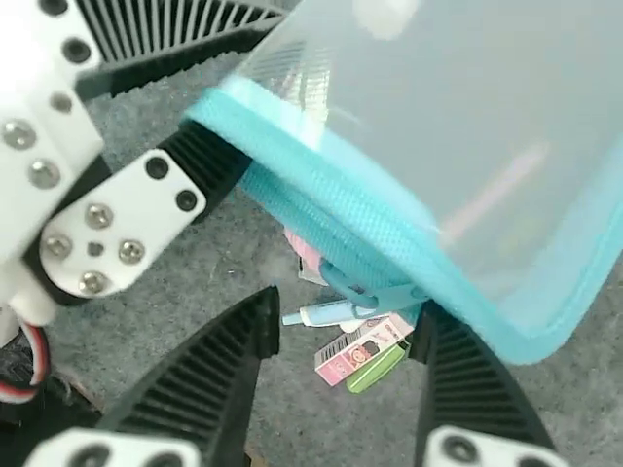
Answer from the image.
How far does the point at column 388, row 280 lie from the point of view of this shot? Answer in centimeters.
15.0 centimeters.
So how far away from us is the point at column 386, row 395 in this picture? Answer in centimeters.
27.2 centimeters.
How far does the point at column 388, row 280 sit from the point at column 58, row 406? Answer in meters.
0.227 meters.
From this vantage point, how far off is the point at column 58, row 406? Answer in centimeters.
26.0 centimeters.
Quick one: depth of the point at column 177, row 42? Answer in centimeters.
13.7 centimeters.
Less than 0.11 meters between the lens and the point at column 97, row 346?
No.
